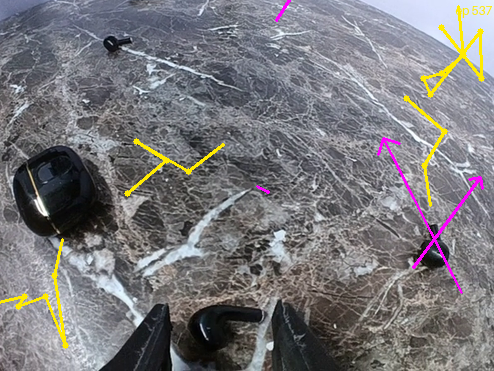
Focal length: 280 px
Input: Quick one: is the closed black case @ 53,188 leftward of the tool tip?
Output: Yes.
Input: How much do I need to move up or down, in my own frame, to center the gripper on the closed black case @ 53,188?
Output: 1.1 in up.
